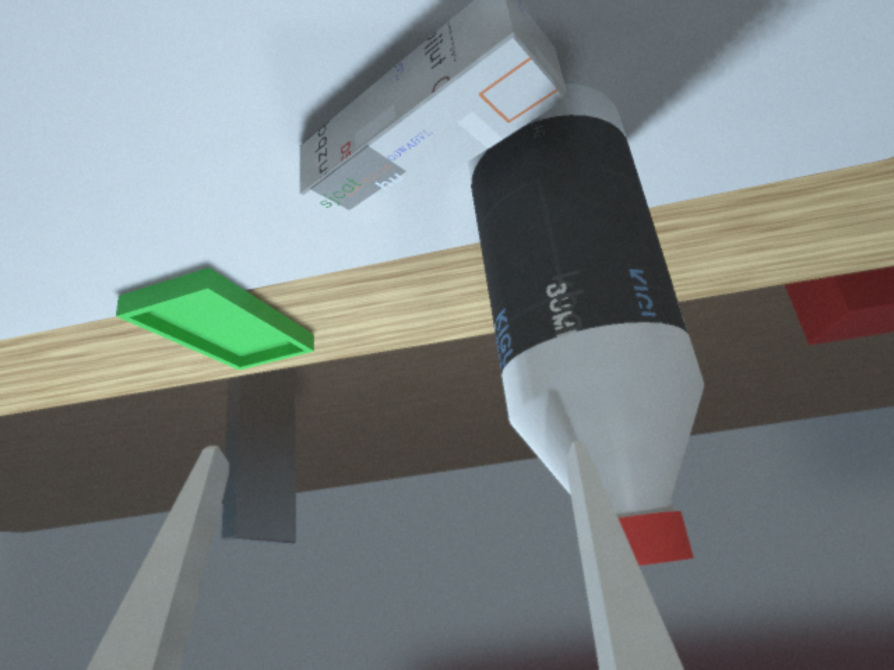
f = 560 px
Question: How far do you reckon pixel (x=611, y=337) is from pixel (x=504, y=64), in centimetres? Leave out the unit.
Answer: 8.4

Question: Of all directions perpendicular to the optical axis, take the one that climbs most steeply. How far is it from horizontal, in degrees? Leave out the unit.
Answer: 67

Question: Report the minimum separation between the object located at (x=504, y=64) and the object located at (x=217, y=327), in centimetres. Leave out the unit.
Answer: 10.0

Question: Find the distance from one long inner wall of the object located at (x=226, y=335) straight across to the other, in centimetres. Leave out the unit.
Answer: 5.0

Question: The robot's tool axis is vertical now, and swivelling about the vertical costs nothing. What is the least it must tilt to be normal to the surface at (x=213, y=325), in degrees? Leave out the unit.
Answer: 0

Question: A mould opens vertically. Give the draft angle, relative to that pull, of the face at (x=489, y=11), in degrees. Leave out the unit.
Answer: 0

